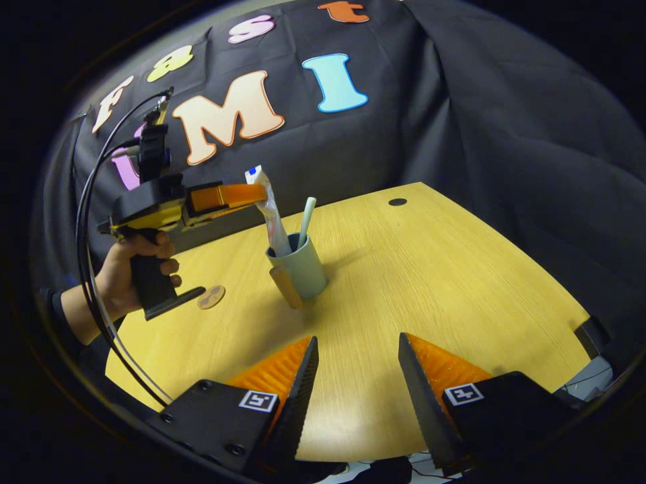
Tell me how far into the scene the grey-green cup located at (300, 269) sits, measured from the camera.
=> about 32.3 centimeters
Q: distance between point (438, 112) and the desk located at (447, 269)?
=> about 72.6 centimeters
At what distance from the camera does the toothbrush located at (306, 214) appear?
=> about 34.1 centimeters
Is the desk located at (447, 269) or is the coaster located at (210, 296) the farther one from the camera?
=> the coaster
